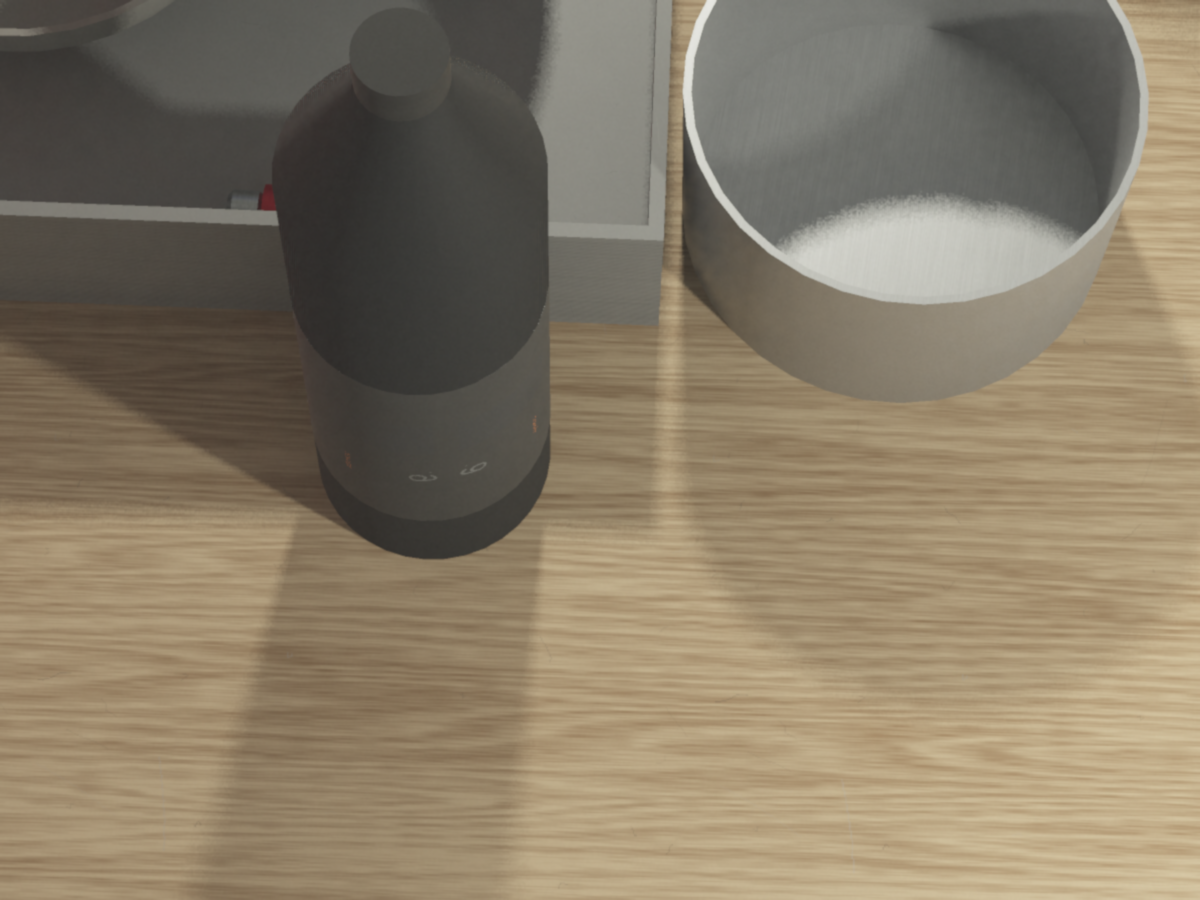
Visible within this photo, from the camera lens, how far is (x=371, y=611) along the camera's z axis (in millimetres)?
1327

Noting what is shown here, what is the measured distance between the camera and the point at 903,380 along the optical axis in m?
1.34

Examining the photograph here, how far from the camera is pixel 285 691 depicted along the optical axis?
1.31 m

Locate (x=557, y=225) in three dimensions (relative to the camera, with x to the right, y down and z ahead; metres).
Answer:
(-0.016, -0.082, 1.306)

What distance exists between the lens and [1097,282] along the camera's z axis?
138.2 centimetres

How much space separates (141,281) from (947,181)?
1.030 ft

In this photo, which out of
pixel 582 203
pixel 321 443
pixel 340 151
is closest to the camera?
pixel 340 151

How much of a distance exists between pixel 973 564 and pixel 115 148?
0.37 metres

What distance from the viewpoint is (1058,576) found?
133.5 centimetres

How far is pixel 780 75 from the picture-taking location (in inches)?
55.53

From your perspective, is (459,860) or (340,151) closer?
(340,151)

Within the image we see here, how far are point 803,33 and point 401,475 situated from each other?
27.4 centimetres

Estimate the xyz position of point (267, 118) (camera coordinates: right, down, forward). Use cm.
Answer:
(-13.0, -13.0, 140.2)

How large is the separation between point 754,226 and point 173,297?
0.739 ft

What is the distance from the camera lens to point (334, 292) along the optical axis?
113.4 cm

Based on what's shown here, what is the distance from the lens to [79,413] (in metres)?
1.36

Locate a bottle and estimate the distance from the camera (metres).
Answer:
(420, 289), 1.119 metres

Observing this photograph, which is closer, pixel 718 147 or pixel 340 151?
pixel 340 151
